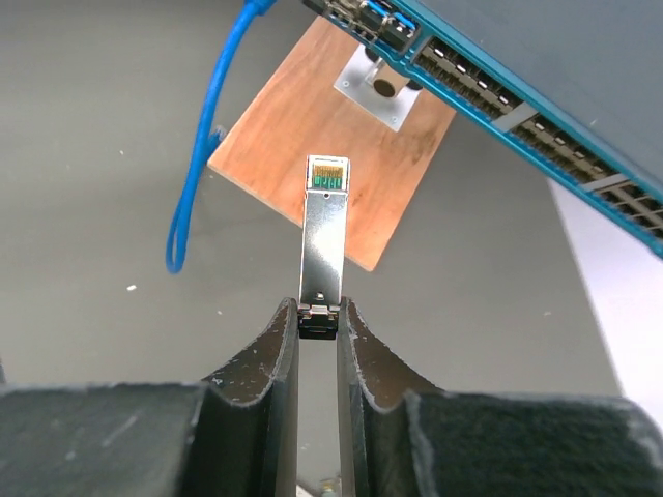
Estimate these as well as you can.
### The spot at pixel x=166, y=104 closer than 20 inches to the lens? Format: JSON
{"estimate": true}

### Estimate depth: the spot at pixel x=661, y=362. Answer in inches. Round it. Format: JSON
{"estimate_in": 20}

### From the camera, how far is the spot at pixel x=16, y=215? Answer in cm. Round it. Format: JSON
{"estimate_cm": 38}

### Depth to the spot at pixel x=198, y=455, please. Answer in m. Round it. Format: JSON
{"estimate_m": 0.04}

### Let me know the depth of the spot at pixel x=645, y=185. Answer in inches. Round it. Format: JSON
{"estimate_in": 8}

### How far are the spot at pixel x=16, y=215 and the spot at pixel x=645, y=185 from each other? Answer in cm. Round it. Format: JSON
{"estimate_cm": 50}

